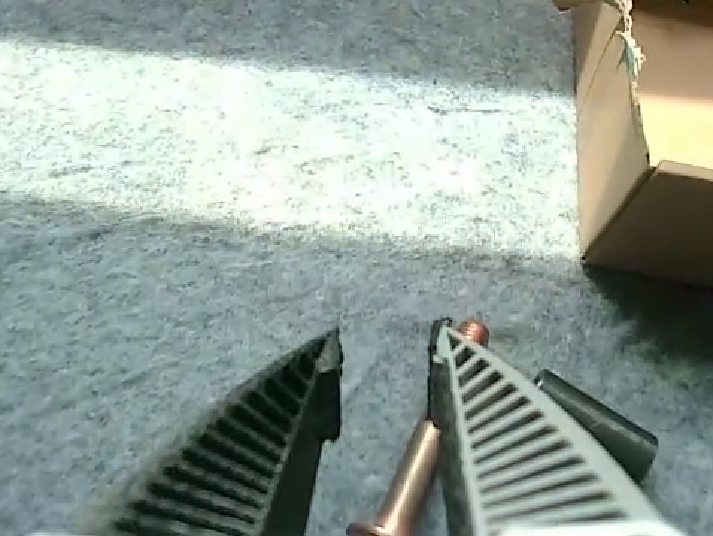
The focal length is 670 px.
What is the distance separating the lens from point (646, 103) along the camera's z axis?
0.256 m

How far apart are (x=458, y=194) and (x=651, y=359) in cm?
8.0

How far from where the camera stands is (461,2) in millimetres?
280

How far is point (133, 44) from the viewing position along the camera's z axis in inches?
9.89

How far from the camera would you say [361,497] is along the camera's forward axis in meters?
0.176

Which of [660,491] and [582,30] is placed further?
[582,30]

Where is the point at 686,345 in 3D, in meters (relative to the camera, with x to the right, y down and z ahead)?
(0.103, 0.024, 0.207)

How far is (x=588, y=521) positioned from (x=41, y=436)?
146 mm

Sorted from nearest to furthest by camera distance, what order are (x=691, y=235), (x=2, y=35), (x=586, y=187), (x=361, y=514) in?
(x=361, y=514) → (x=691, y=235) → (x=586, y=187) → (x=2, y=35)

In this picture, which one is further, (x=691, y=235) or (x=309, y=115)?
(x=309, y=115)

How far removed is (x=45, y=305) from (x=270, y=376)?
0.109 meters

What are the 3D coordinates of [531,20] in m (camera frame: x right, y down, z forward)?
(0.074, -0.104, 0.278)

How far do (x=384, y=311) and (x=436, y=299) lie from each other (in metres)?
0.017

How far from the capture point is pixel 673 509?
18.1 cm

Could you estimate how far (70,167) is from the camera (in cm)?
22.1

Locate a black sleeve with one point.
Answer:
[598,424]

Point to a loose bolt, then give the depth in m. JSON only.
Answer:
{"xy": [403, 496], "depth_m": 0.167}

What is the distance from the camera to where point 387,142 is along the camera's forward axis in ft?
0.780

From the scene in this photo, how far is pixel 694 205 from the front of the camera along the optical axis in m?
0.183
